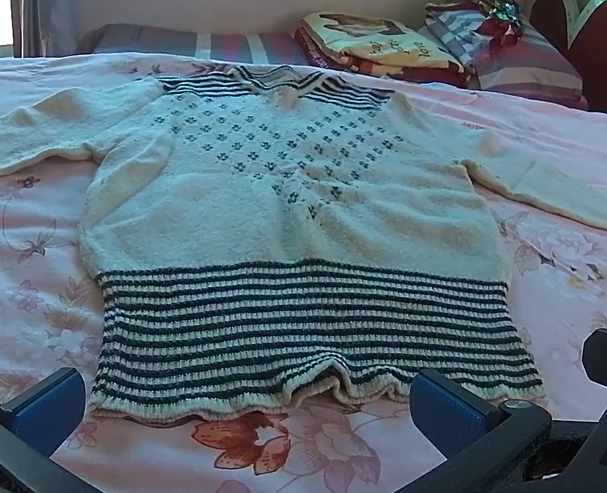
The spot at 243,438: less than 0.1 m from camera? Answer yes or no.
No
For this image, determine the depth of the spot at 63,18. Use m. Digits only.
1.727
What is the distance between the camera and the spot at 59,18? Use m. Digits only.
1.714
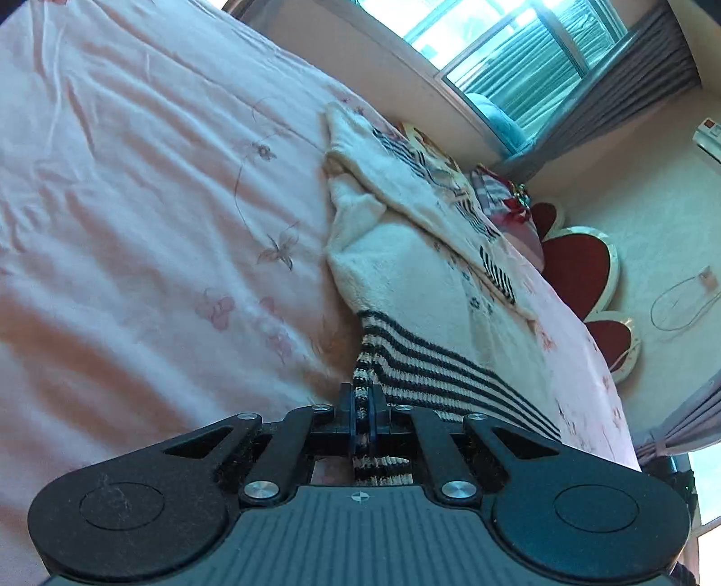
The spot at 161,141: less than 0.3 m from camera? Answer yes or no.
Yes
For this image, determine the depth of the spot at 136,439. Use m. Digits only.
0.086
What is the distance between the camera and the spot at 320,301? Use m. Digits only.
0.184
